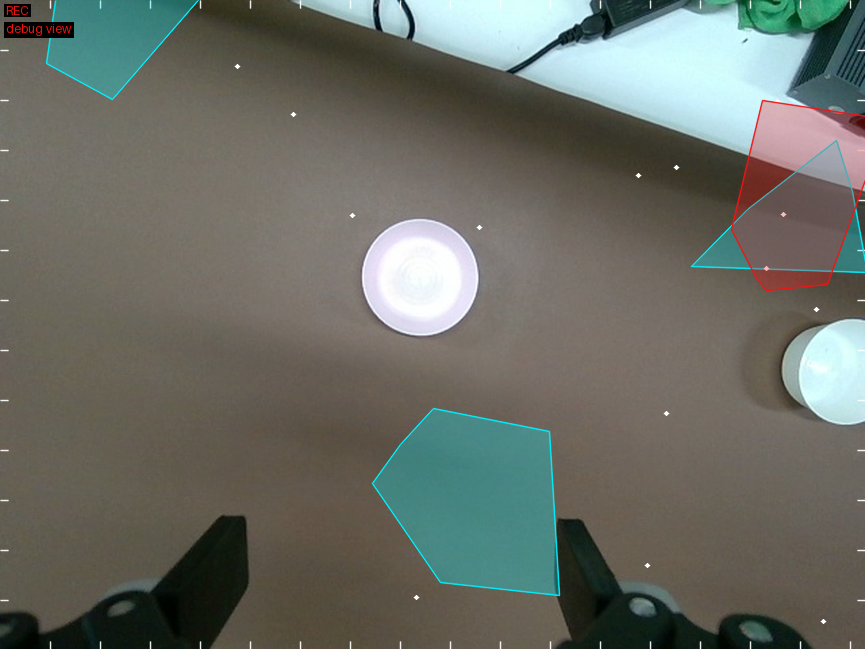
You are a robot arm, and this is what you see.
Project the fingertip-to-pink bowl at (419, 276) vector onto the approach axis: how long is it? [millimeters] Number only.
421
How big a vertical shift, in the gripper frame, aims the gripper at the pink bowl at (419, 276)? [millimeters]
85 up
